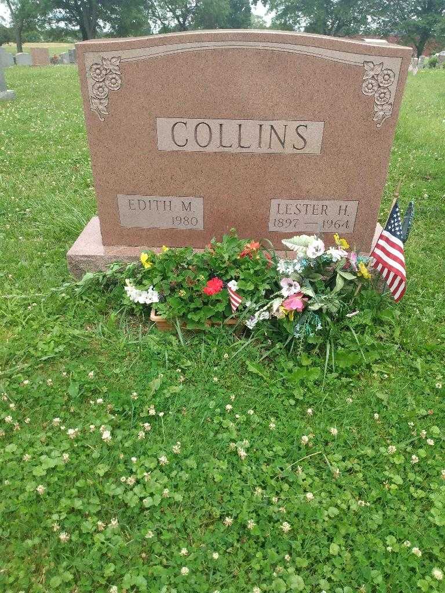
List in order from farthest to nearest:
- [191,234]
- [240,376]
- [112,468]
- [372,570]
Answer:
[191,234], [240,376], [112,468], [372,570]

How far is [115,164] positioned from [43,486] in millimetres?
2381

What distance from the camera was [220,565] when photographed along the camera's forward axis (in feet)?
6.83

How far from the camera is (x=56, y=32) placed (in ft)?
119

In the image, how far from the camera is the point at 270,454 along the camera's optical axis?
2566 millimetres

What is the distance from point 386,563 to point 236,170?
9.05ft

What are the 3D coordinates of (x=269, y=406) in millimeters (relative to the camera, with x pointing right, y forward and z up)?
(288, 2881, -679)

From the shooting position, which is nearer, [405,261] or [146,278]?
[146,278]

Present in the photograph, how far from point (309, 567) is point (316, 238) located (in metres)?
2.08

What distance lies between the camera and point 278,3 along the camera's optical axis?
150ft

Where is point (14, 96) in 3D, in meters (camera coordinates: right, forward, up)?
(-5.21, 11.70, 5.01)

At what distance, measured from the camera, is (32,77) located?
53.6 feet

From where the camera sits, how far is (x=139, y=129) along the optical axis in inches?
139

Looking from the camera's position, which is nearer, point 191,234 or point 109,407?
point 109,407

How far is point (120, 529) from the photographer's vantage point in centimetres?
222

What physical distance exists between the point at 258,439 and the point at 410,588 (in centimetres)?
100

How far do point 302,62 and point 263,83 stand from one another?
30 centimetres

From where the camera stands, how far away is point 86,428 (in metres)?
2.69

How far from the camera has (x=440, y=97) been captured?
499 inches

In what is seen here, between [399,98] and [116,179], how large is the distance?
7.23ft

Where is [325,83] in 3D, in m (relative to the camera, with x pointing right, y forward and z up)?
(0.73, 3.33, 1.52)

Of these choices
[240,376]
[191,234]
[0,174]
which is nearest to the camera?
[240,376]
